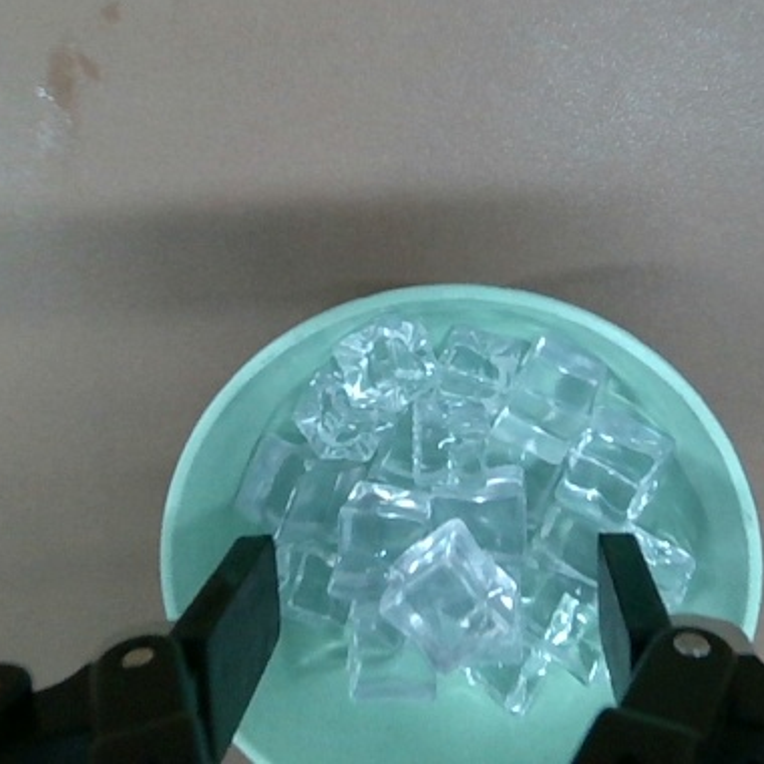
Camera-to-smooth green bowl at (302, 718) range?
7.8 in
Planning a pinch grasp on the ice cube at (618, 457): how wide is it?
0.9 in
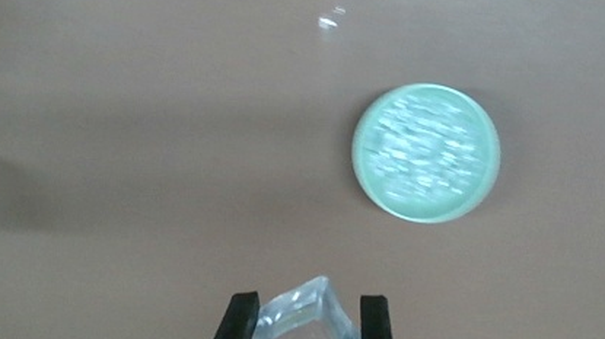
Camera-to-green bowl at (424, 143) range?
22.4 in
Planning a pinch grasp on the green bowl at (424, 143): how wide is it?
5.5 in
